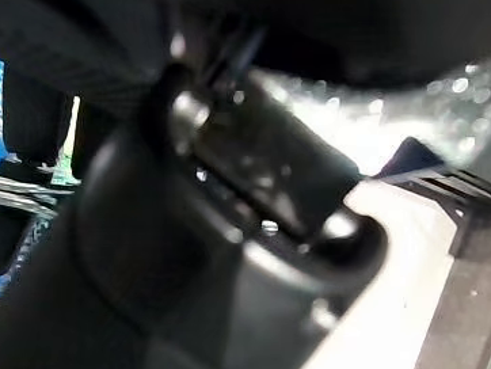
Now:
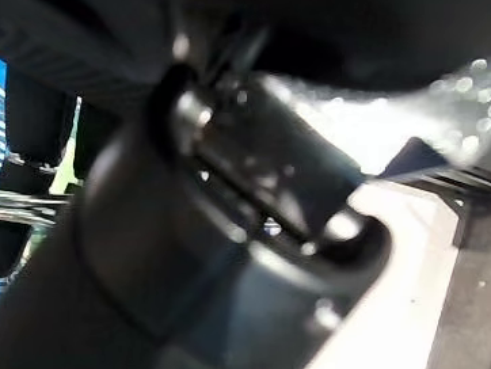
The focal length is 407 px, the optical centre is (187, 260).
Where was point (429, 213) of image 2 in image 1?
[428, 221]
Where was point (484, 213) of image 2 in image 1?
[483, 226]
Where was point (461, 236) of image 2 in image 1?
[458, 246]
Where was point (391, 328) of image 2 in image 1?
[382, 329]
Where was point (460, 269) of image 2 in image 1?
[454, 277]
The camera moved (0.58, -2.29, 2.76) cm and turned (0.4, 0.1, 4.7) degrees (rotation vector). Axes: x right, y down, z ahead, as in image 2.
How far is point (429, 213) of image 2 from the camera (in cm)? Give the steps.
In image 1: (428, 221)
Lens distortion: small
Without the rotation = (428, 221) rotated by (-0.4, -0.1, -4.7) degrees = (423, 204)
Disparity in y = 204 - 213 = -9 px, too small to triangulate
Depth by eye ≈ 78.9 cm
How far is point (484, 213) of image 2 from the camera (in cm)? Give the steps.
In image 1: (483, 226)
Lens distortion: small
Without the rotation = (483, 226) rotated by (-0.4, -0.1, -4.7) degrees = (478, 205)
Disparity in y = 205 - 213 = -8 px, too small to triangulate
Depth by eye ≈ 80.9 cm
